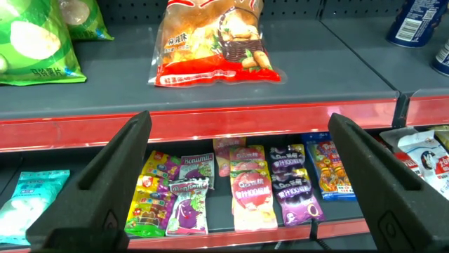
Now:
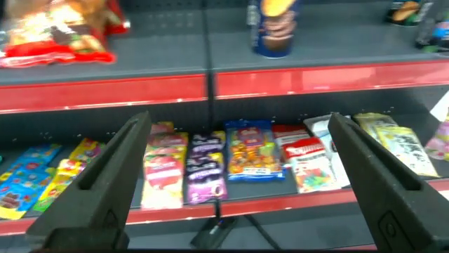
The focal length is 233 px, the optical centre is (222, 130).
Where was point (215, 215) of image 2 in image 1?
[309, 237]
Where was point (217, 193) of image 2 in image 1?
[313, 213]
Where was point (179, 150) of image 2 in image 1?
[261, 165]
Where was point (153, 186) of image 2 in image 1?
[245, 206]
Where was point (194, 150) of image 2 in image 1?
[275, 164]
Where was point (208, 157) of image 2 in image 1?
[293, 172]
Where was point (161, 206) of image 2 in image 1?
[257, 228]
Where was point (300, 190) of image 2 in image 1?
hidden
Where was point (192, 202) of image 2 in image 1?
[289, 223]
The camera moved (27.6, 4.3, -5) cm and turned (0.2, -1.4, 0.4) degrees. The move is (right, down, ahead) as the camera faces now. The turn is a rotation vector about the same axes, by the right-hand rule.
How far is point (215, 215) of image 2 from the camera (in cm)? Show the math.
Match in image 1: (309, 237)
Lens distortion: small
With the camera's turn undone = (309, 237) rotated by (-0.2, 1.4, -0.4) degrees = (316, 238)
Shift in x = 316 - 215 = 101 px
Pixels from centre = 316 - 222 = 94 px
Depth = (focal length × move right - pixels from centre × move ahead) / shift = (233 × 27.6 - 94 × (-5)) / 101 = (6430.8 - (-470)) / 101 = 6900.8 / 101 = 68.3 cm
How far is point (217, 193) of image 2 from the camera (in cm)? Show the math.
Match in image 1: (313, 213)
Lens distortion: small
With the camera's turn undone = (313, 213) rotated by (-0.2, 1.4, -0.4) degrees = (320, 214)
Shift in x = 320 - 217 = 103 px
Pixels from centre = 320 - 222 = 98 px
Depth = (focal length × move right - pixels from centre × move ahead) / shift = (233 × 27.6 - 98 × (-5)) / 103 = (6430.8 - (-490)) / 103 = 6920.8 / 103 = 67.2 cm
